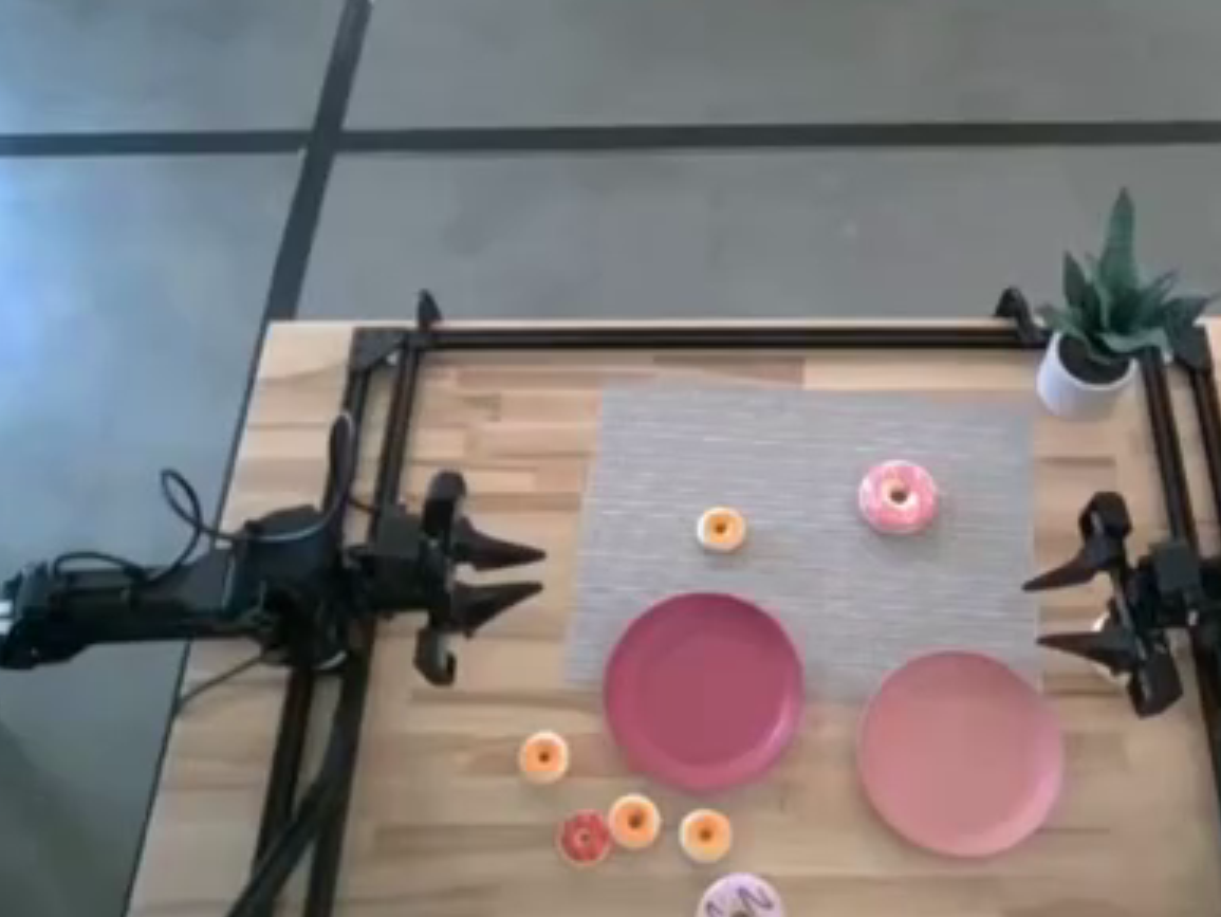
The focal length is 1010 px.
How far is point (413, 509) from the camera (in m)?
0.842
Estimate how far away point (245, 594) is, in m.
0.851
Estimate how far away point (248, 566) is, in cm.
86.2
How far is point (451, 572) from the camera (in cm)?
88.5
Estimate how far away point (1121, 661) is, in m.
0.845
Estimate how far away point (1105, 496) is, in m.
0.878
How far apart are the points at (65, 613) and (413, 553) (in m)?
0.331
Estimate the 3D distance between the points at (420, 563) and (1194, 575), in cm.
61.4
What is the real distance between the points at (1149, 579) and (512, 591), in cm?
54.0
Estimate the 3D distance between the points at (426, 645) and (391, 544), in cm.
8.7
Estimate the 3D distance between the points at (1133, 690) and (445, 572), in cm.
60.1
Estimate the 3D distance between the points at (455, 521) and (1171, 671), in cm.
62.4
